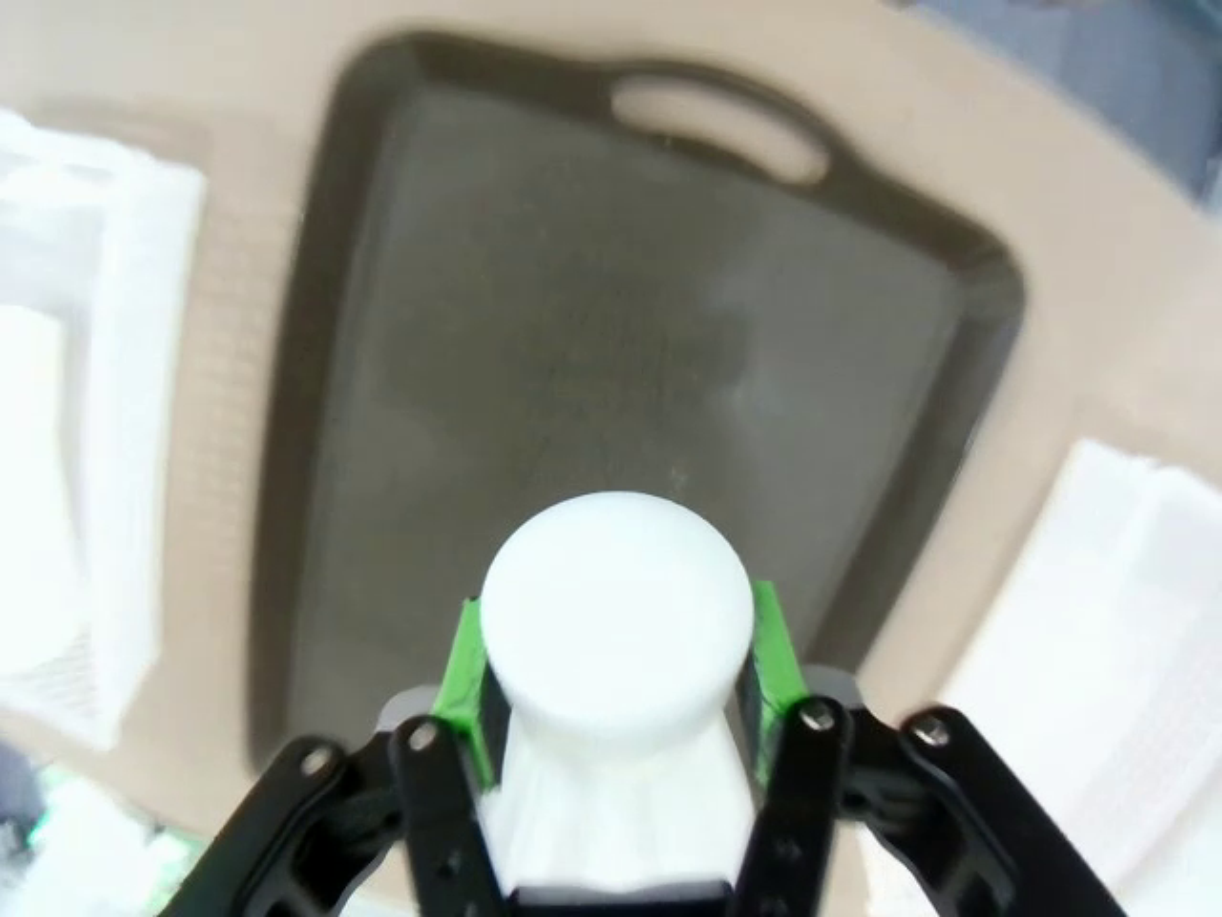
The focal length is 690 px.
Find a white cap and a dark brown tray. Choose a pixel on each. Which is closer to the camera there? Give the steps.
White cap: pixel (617, 616), depth ≈ 12.8 cm
Dark brown tray: pixel (554, 300), depth ≈ 27.1 cm
Comparison: 12.8 < 27.1
Answer: white cap
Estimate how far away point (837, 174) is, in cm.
24.8
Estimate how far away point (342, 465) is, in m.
0.29
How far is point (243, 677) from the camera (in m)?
0.34
